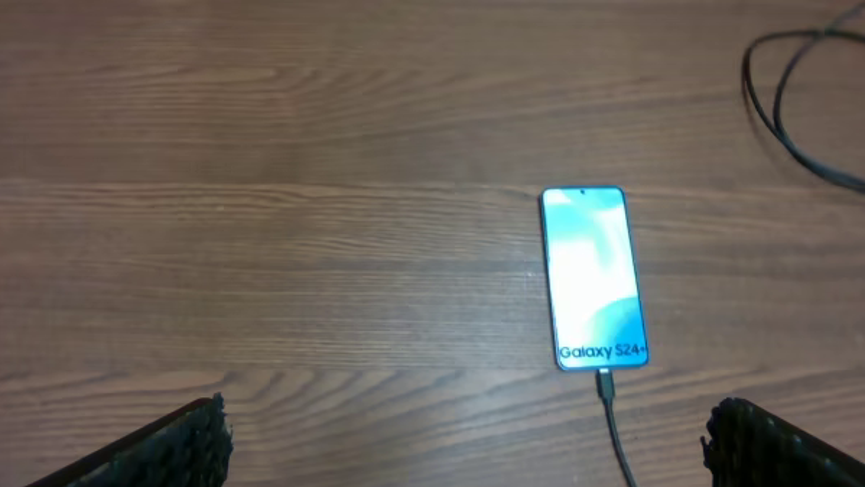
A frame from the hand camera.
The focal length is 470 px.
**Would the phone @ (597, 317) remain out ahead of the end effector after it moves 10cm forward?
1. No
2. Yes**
2

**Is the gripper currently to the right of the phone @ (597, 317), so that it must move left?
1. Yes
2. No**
2

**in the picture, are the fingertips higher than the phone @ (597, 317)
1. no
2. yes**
1

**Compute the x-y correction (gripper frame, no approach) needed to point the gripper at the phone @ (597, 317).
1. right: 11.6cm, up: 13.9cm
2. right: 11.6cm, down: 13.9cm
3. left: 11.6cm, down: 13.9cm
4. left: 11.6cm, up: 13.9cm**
2

